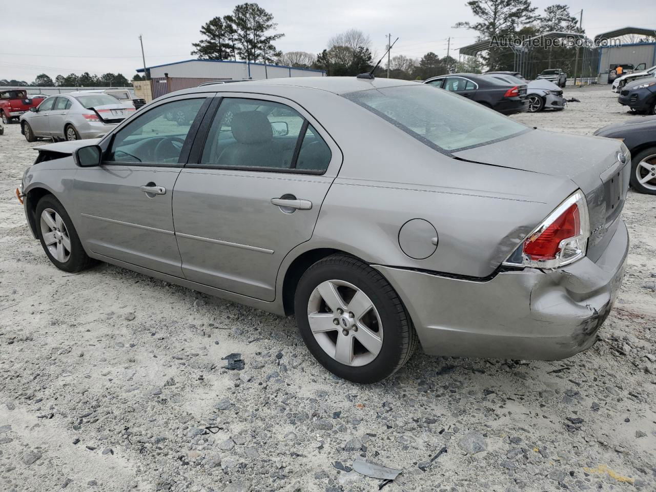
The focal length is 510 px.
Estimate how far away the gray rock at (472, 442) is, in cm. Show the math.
Edges: (458, 444), (487, 444)
True size ≈ 13.0 cm
Size in the image = 487 − 458 = 29 px
Distance from the camera = focal length × true size ÷ size in the image = 510 × 13.0 ÷ 29 = 228.6 cm
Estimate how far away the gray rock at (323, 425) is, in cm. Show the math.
Edges: (312, 423), (332, 425)
True size ≈ 9.8 cm
Size in the image = √((332 − 312)² + (425 − 423)²) = 20 px
Distance from the camera = focal length × true size ÷ size in the image = 510 × 9.8 ÷ 20 = 249.9 cm
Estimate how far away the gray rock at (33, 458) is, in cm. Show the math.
Edges: (22, 462), (41, 453)
True size ≈ 9.3 cm
Size in the image = √((41 − 22)² + (462 − 453)²) = 21 px
Distance from the camera = focal length × true size ÷ size in the image = 510 × 9.3 ÷ 21 = 225.9 cm
